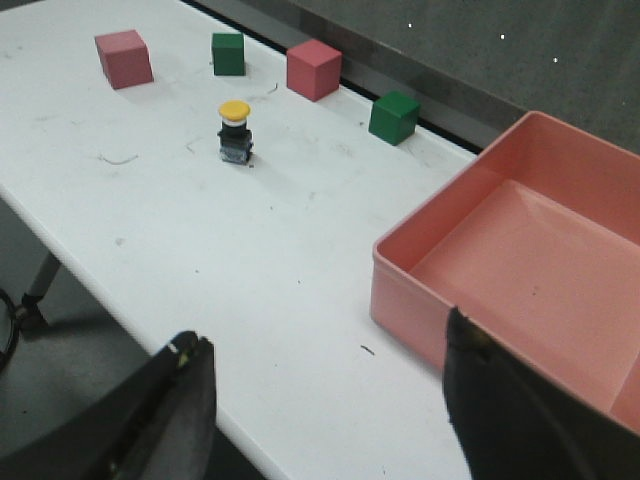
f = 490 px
The range from the camera to the surface at x=102, y=227 is 546 millimeters.
The distance from the camera to the surface at x=283, y=446 is 401 millimeters.
From the viewpoint of this photo, the surface at x=429, y=116 is 700 millimeters away.
The surface at x=102, y=227 and the surface at x=541, y=287 are 479 millimeters apart.
From where the picture was taken, the surface at x=113, y=241 is about 534 millimeters away.
From the viewpoint of this photo, the surface at x=143, y=282 is 500 millimeters away.
From where the picture was taken, the surface at x=541, y=287 is about 525 millimeters away.
The distance from the camera to the surface at x=55, y=153 is 625 millimeters.
